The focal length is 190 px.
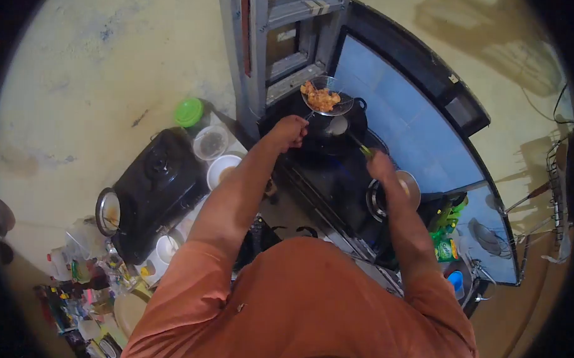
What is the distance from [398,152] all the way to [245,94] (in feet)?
2.38

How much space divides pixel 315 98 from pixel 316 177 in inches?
14.41

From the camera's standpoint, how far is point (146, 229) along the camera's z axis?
0.63 m

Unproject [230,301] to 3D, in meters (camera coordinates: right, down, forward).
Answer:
(-0.074, 0.162, 0.210)

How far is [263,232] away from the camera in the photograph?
1395mm

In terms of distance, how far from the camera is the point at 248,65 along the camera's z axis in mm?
535

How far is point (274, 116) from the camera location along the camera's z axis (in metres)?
0.77

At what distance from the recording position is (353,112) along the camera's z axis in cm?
72.1

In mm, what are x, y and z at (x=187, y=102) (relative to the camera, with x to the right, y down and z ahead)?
(-431, -331, 712)

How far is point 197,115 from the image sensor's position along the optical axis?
71.9cm

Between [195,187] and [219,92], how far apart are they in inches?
19.45

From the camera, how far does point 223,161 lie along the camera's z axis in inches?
27.88

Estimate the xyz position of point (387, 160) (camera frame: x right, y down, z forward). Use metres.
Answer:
(0.272, -0.049, 0.476)

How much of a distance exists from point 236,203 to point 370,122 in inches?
29.79

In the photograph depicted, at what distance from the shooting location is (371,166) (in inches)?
19.72

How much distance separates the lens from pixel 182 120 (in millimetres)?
723
